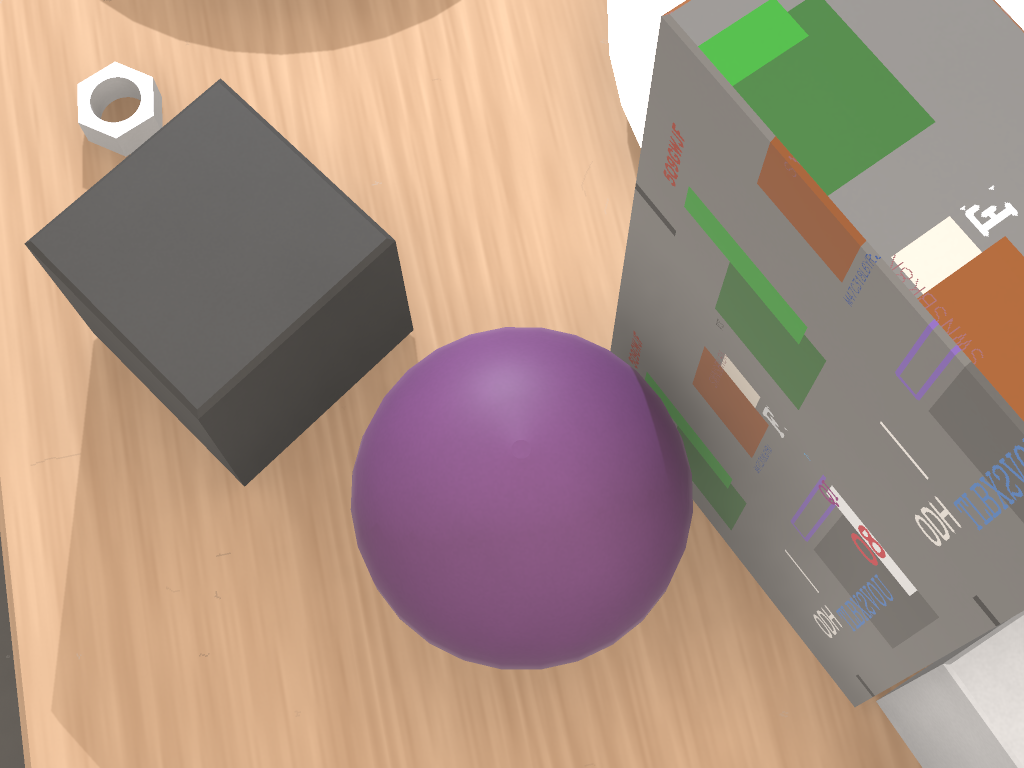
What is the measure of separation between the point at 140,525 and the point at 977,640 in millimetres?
191

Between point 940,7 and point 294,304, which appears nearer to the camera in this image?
point 940,7

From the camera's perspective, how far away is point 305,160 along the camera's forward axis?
1.071 ft

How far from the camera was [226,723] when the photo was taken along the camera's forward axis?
343 mm

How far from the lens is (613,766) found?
339 millimetres

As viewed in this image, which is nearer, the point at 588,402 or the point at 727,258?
the point at 727,258

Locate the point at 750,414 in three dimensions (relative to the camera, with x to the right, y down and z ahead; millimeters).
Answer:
(45, 6, 282)

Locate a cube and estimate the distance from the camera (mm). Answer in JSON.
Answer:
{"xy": [230, 279], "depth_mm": 317}

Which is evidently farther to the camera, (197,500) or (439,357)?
(197,500)

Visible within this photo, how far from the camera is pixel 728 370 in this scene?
0.28 metres

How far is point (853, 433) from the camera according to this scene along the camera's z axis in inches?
9.55

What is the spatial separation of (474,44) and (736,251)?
17.9cm

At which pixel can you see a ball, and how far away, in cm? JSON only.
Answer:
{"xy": [522, 498], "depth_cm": 28.5}

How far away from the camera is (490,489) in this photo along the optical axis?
28.6 cm

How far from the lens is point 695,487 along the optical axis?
1.144ft

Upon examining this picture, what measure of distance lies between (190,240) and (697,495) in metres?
0.13

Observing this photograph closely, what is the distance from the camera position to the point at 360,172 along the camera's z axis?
0.39 meters

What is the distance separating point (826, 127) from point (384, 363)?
183 millimetres

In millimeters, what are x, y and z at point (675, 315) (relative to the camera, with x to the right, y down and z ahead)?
(31, -13, 286)
